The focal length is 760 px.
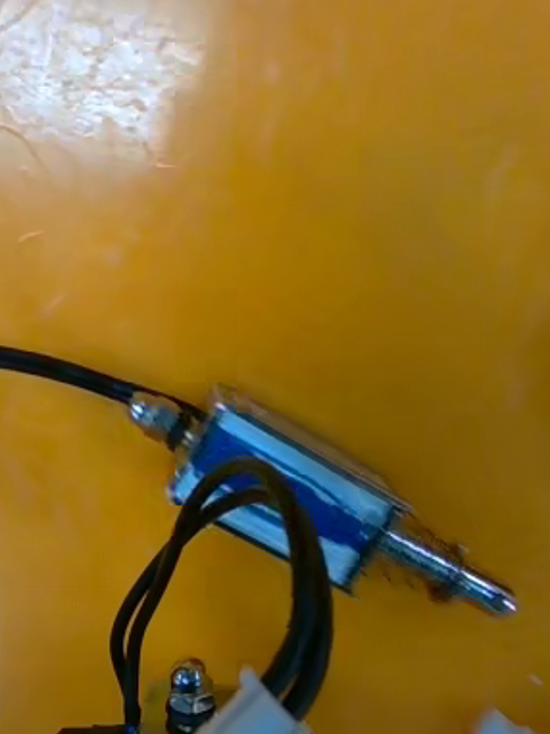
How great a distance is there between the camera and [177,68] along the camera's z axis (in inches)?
4.06

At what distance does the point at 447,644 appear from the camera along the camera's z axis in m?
0.125

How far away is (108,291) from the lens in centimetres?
10.9

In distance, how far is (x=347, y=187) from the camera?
0.109 metres

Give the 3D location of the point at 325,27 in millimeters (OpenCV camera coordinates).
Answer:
(7, -45, 104)

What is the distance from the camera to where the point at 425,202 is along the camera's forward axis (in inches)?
4.32

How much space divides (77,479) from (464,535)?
0.061 m

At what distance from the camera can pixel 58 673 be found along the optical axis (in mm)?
121

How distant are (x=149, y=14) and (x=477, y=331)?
6.4 centimetres

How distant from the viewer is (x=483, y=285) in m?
0.113

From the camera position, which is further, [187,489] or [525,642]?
[525,642]

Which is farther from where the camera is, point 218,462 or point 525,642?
point 525,642

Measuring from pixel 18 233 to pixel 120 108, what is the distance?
0.023 m

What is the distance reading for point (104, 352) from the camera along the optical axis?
0.110 meters

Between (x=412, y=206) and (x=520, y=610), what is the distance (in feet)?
0.217

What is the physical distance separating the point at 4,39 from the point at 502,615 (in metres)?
0.112

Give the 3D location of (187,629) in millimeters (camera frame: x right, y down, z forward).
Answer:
(-14, 43, 121)

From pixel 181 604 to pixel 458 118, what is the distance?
0.083 metres

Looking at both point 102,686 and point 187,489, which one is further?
point 102,686

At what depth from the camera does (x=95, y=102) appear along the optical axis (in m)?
0.103

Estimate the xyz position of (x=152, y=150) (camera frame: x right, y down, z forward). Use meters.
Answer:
(-0.017, -0.030, 0.105)
